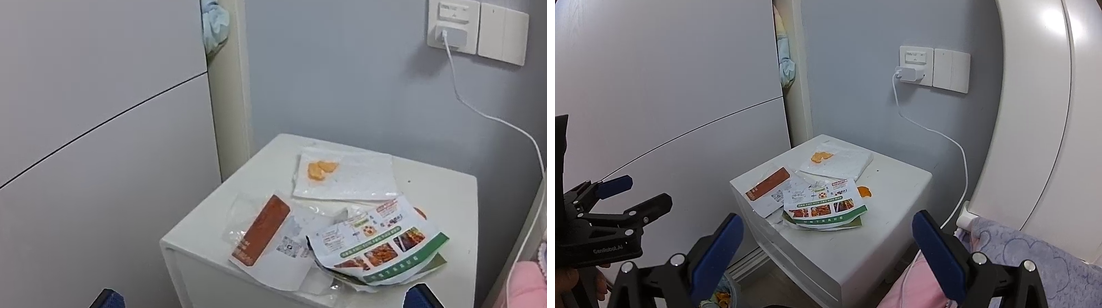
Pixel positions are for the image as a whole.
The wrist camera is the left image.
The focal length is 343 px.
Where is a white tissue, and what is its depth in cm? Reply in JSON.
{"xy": [350, 175], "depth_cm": 47.6}
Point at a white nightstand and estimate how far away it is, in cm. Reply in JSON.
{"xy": [438, 195], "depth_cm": 46.5}
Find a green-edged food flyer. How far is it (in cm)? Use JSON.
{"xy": [378, 248], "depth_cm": 37.4}
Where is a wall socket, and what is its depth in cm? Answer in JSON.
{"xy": [453, 21], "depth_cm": 41.9}
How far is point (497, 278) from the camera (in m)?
0.61
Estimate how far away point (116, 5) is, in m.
0.37
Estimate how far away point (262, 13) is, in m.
0.56
